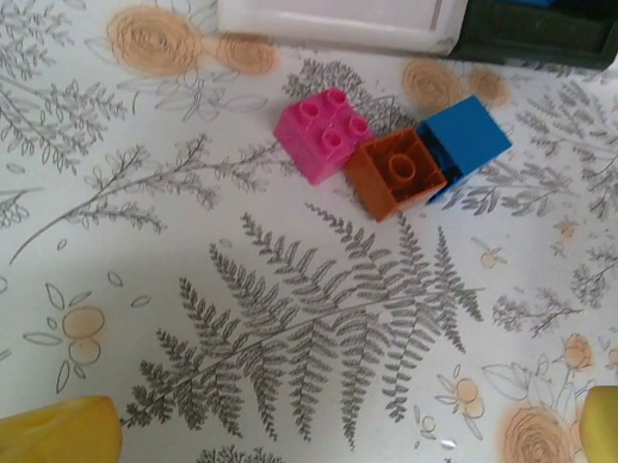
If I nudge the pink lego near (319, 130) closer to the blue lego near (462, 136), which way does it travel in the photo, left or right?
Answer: right
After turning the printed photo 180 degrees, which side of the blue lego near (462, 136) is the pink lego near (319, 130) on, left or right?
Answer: right
